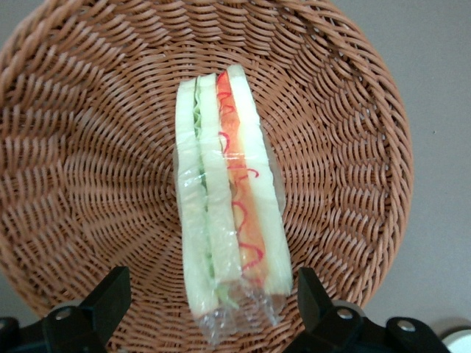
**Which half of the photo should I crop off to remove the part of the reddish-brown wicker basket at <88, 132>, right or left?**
left

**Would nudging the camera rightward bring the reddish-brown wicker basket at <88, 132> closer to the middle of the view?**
no

